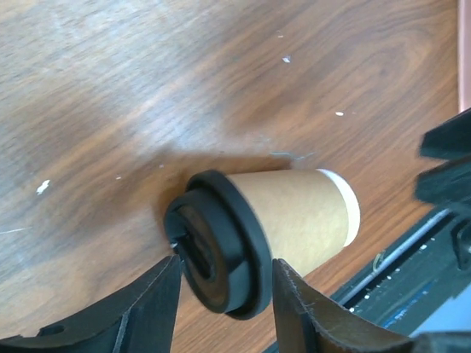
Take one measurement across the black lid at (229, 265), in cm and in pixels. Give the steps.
True size ≈ 8.4 cm
Endpoints: (190, 179), (252, 315)
Size in the image = √((252 − 190)² + (315 − 179)²) = 149 px
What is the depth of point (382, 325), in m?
0.384
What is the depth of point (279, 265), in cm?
13.0
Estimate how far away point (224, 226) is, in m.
0.165
